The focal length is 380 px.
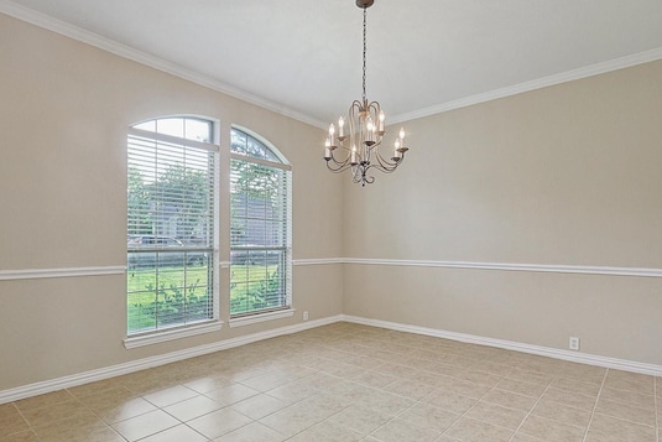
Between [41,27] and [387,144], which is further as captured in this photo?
[387,144]

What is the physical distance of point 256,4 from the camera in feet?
9.50

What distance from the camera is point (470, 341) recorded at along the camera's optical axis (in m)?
4.59

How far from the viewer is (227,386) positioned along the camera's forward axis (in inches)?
123

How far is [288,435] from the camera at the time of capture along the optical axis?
234cm

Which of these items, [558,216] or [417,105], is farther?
[417,105]

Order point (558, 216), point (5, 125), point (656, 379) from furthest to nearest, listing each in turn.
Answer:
point (558, 216)
point (656, 379)
point (5, 125)

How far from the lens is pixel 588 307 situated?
3.84 metres

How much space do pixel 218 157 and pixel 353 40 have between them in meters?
1.92

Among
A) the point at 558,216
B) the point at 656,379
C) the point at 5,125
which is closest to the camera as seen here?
the point at 5,125

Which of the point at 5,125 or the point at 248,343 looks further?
the point at 248,343

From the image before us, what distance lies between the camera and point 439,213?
495cm

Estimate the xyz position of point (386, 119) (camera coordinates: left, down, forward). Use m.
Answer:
(-0.79, -1.45, 5.51)

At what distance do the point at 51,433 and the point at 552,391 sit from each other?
3678mm

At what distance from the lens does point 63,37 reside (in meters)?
3.16

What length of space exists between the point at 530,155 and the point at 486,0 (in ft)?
6.51

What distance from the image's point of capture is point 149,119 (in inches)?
146

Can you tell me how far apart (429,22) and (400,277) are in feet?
10.6

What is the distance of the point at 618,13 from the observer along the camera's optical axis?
3041mm

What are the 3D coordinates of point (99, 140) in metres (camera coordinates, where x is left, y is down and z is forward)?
(2.06, -0.71, 3.35)

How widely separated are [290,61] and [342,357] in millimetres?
3079

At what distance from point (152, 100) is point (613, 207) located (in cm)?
462

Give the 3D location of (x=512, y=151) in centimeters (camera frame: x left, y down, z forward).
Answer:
(-208, -79, 441)
